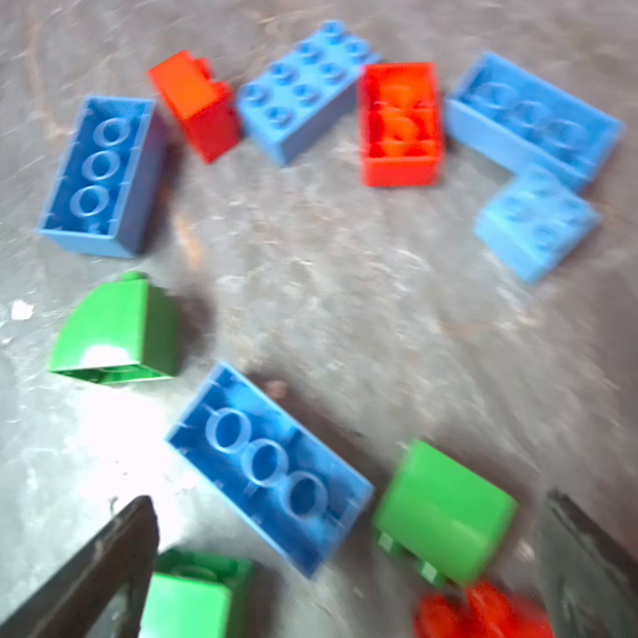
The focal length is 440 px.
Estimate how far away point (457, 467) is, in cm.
13.4
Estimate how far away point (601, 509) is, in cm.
15.5
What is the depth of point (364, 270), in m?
0.19
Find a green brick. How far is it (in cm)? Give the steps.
Location: (442, 512)
Opposite edges: (415, 558), (470, 470)
Size in the image = √((470 − 415)² + (558 − 470)²) = 104 px
True size ≈ 3.2 cm
Distance = focal length × true size ÷ size in the image = 440 × 3.2 ÷ 104 = 13.5 cm
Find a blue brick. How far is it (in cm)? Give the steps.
Location: (270, 468)
Opposite edges: (189, 404), (346, 536)
Size in the image = √((346 − 189)² + (536 − 404)²) = 205 px
True size ≈ 6.5 cm
Distance = focal length × true size ÷ size in the image = 440 × 6.5 ÷ 205 = 14.0 cm
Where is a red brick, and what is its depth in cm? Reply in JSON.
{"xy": [485, 630], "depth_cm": 12.3}
